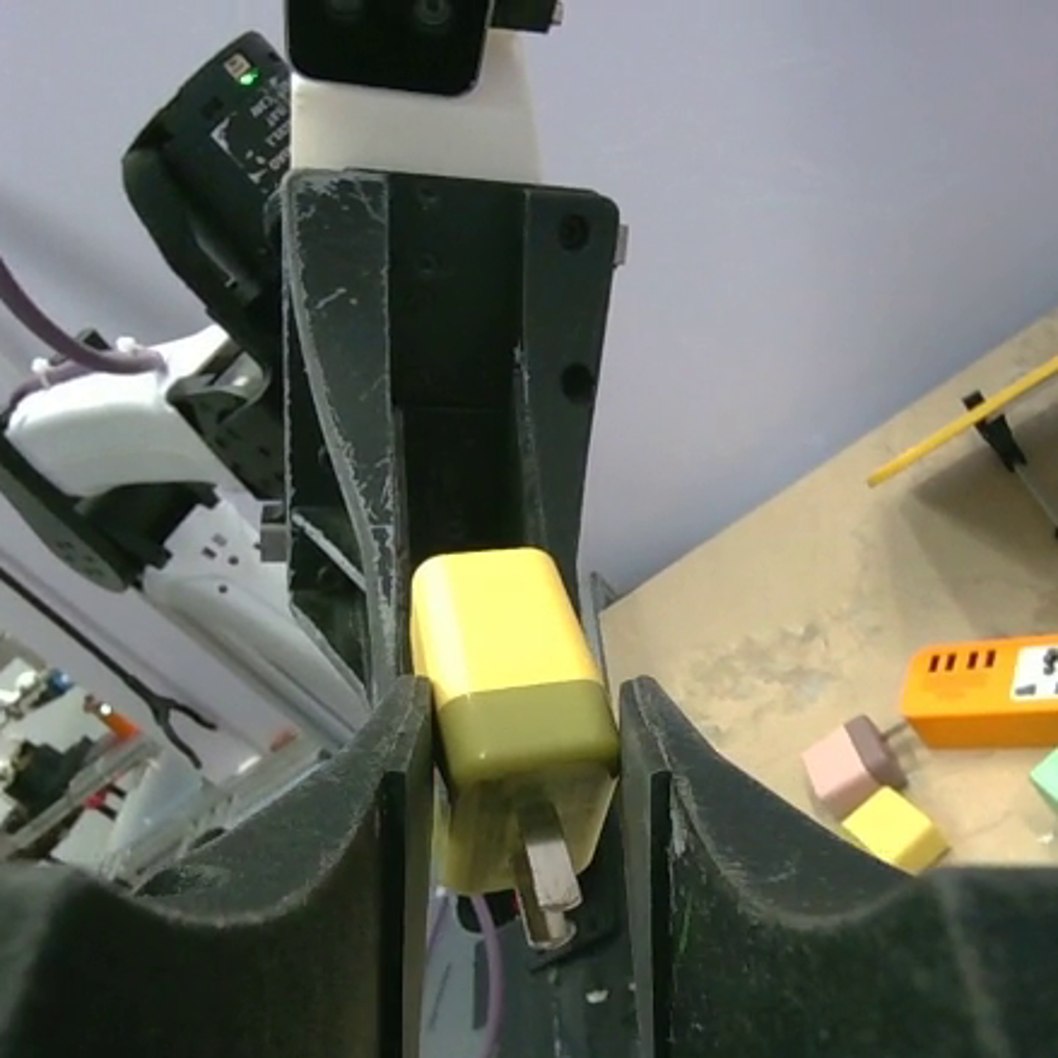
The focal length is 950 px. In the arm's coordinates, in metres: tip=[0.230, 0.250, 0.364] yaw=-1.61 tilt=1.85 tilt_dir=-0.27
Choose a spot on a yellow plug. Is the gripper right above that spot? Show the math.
Yellow plug: pixel (526, 721)
Going straight down, the gripper lands at: (531, 691)
Error right in the picture ~ 0.003 m
Error up in the picture ~ -0.013 m
Picture right, in the arm's axes = (cos(yaw), sin(yaw)) = (cos(-1.61), sin(-1.61)) = (-0.039, -0.999)
Picture up, in the arm's axes = (-sin(yaw), cos(yaw)) = (0.999, -0.039)
Move = error right * picture right + error up * picture up = 0.003 * (-0.039, -0.999) + (-0.013) * (0.999, -0.039) = (-0.013, -0.002) m
New position = tip + move = (0.230, 0.250) + (-0.013, -0.002) = (0.217, 0.248) m
Distance to move = sqrt((-0.013)**2 + (-0.002)**2) = 0.013 m
Lined up (within 0.02 m)? 0.013 < 0.02, so yes
